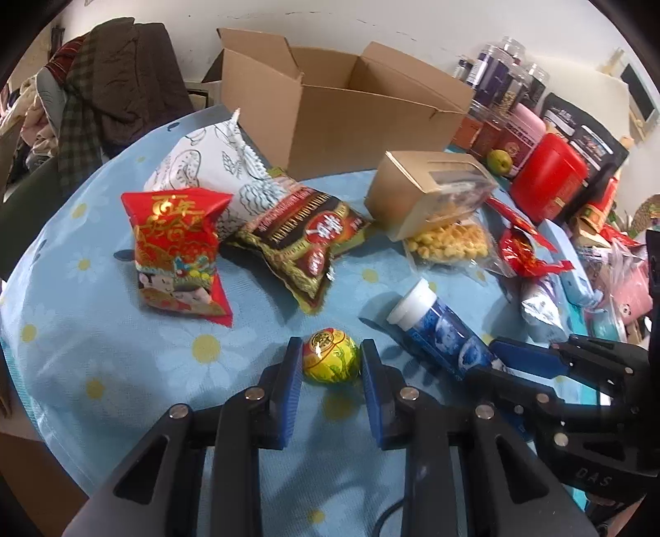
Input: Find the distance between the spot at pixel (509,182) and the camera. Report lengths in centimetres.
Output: approx. 39 cm
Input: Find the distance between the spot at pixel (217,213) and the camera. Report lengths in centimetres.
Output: approx. 9 cm
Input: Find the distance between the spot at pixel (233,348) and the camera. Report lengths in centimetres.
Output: approx. 12 cm
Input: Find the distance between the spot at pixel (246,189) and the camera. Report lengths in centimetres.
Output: approx. 10 cm
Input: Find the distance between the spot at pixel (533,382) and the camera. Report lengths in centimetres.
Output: approx. 9 cm
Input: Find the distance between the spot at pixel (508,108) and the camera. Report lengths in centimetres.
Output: approx. 30 cm
